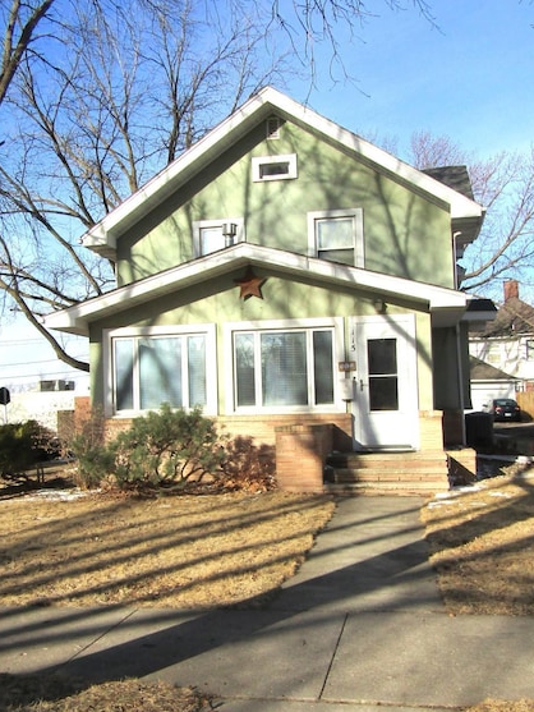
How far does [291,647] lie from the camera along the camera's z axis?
16.2ft

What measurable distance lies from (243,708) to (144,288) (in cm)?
1016

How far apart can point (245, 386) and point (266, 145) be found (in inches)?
209

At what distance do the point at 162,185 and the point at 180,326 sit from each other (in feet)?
10.9

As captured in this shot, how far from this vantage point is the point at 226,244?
1514cm

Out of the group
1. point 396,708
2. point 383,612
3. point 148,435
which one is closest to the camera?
point 396,708

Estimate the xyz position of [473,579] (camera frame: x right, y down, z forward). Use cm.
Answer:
(174, 189, 636)

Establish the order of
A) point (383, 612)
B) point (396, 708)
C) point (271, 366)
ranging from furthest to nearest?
point (271, 366)
point (383, 612)
point (396, 708)

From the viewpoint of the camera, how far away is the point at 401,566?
7004mm

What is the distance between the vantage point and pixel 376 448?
1350 cm

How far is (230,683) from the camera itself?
435 cm

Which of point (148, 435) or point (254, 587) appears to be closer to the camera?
point (254, 587)

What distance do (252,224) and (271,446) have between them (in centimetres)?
498

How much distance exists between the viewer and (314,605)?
5.88 m

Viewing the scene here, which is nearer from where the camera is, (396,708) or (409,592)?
(396,708)

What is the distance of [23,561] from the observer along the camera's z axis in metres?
7.67

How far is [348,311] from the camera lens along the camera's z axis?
13.6 metres

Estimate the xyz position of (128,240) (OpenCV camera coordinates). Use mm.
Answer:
(-2951, -2444, 16082)

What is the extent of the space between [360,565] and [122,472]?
5.47 m

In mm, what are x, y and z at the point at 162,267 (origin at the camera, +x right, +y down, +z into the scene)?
(-2182, -1844, 15819)

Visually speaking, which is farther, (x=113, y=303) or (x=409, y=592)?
(x=113, y=303)

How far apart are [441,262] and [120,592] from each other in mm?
10650

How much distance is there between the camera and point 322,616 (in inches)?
220
